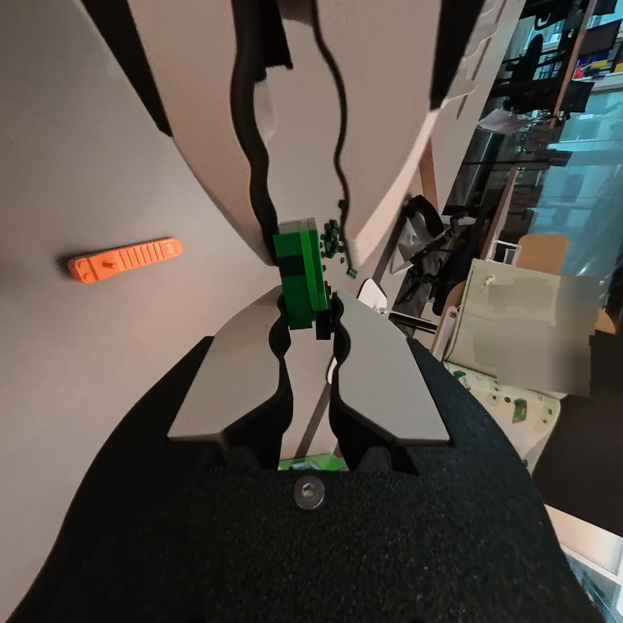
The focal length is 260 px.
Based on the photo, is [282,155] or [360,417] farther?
[282,155]

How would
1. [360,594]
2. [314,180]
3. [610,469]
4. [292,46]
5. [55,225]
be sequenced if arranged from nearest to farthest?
[360,594], [55,225], [292,46], [314,180], [610,469]

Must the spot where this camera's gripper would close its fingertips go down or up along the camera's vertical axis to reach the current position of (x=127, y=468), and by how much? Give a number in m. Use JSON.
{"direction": "down", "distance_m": 0.043}

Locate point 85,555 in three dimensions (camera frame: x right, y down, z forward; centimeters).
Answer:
(-3.8, 4.2, 4.5)

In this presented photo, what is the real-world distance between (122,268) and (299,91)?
0.809 ft

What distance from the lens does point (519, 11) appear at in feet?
2.600

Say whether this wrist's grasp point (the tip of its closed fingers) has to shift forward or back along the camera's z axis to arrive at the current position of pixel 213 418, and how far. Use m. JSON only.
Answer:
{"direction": "back", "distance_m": 0.077}

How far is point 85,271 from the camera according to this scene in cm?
16.6

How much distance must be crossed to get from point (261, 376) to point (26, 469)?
224 millimetres

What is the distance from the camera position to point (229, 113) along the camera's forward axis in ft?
0.240

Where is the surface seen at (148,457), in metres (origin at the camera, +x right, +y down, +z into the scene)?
(-0.036, 0.032, 0.058)

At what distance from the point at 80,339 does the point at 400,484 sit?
0.730ft

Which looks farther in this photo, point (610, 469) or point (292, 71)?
point (610, 469)

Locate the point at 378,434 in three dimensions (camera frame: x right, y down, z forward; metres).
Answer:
(0.016, 0.030, 0.064)

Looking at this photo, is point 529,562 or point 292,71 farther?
point 292,71

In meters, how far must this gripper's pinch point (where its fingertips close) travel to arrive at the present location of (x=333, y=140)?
0.283

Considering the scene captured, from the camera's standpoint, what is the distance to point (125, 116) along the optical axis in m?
0.169

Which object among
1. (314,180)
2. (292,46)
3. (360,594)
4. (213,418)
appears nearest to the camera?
(360,594)

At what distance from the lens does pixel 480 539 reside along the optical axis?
44 millimetres

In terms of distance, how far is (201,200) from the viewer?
8.75 inches

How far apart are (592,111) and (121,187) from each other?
20.760 ft

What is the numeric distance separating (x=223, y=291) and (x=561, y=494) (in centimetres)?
58.4

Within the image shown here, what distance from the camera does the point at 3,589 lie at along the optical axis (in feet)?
0.611

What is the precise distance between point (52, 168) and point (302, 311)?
173 mm

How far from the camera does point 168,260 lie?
215 millimetres

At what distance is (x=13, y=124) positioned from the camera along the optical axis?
136 millimetres

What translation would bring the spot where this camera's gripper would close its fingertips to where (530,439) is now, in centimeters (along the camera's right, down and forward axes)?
(34.0, 20.9, 26.3)
